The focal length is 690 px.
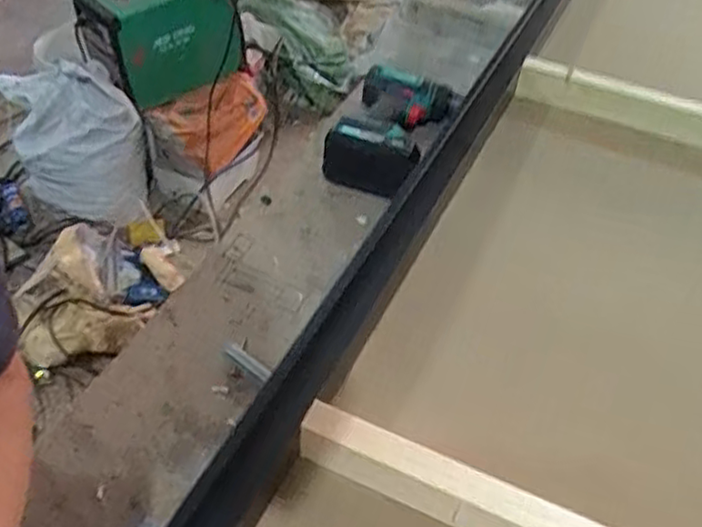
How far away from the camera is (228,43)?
198.3 cm

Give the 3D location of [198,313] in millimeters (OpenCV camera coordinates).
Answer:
(-159, 52, 715)

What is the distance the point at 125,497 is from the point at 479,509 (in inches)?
11.69

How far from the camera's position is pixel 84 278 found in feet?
5.48

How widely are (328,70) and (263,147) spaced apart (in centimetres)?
54.2

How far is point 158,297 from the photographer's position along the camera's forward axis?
1.78 m

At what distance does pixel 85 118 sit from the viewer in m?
1.86

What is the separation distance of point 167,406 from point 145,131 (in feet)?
5.18

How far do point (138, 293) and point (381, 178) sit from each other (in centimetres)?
108.8

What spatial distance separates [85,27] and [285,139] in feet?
2.39

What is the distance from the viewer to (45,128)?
1.94 m

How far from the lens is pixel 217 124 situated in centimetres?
209.4

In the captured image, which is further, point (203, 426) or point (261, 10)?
point (261, 10)

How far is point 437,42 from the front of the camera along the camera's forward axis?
1.10 meters

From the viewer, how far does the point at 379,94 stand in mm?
951

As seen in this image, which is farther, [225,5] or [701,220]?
[225,5]

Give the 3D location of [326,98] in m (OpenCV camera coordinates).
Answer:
(-0.091, -0.625, 2.603)

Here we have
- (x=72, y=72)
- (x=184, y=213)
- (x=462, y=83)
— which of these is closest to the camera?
(x=462, y=83)

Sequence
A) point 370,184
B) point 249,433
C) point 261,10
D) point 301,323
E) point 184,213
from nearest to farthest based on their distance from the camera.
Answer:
point 249,433 → point 301,323 → point 370,184 → point 184,213 → point 261,10

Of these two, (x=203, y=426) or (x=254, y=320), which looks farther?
(x=254, y=320)

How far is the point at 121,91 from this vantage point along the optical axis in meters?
1.91

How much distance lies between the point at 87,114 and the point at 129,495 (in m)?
1.52

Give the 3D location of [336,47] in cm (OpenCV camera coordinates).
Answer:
(-5.5, -84.3, 268.1)
